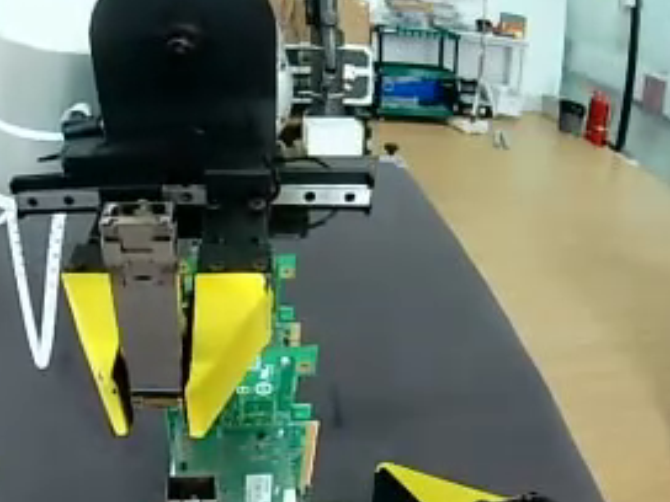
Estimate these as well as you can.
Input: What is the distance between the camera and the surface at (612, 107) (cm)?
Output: 388.2 centimeters
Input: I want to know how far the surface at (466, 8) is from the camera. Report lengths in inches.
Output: 154.5 inches
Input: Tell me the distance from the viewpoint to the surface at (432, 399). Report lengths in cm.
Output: 39.0 centimeters
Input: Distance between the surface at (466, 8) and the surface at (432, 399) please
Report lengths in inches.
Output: 167.8 inches
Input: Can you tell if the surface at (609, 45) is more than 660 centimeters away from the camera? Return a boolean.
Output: false
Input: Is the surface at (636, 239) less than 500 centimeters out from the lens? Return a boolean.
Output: true
